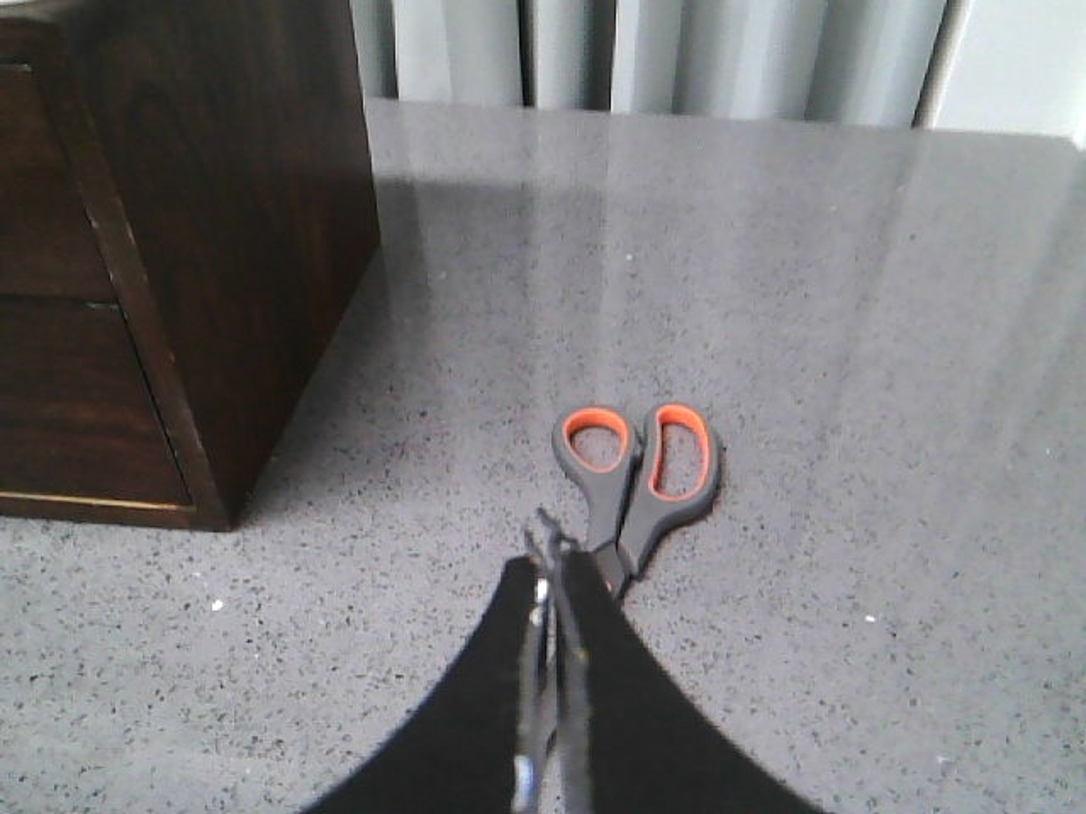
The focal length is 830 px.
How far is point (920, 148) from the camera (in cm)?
66.0
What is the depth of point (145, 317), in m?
0.280
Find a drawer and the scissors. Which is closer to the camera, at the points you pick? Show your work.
Drawer: at (80, 431), depth ≈ 31.8 cm
Scissors: at (632, 509), depth ≈ 35.4 cm
Comparison: 31.8 < 35.4
Answer: drawer
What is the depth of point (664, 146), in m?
0.663
